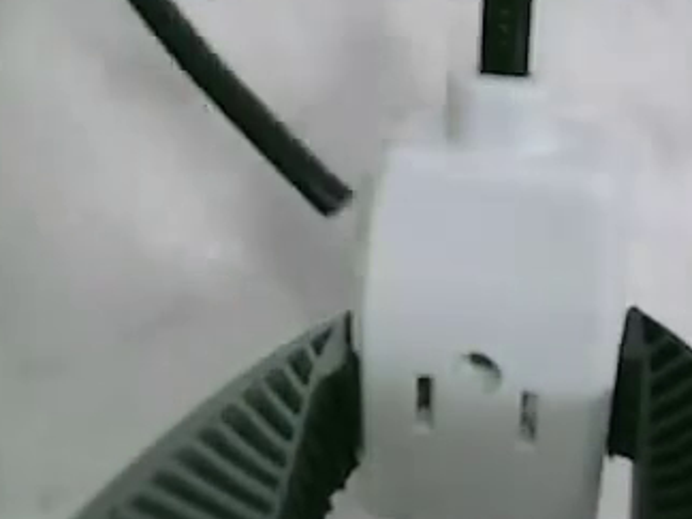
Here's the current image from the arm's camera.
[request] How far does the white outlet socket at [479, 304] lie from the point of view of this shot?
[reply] It's roughly 0.103 metres from the lens.
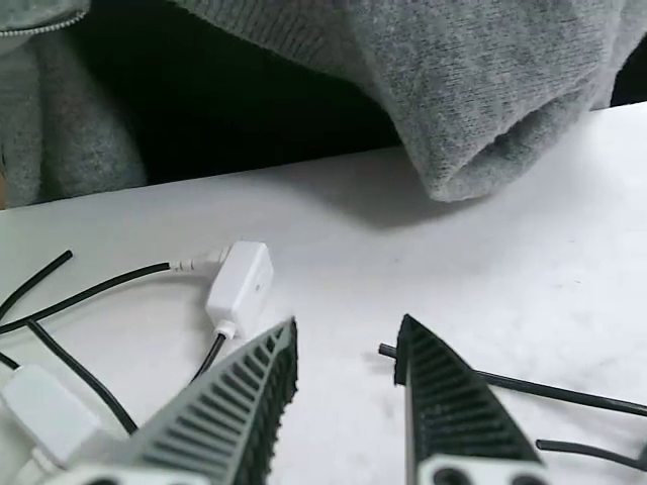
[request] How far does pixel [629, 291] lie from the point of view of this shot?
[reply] It's roughly 0.233 metres from the lens.
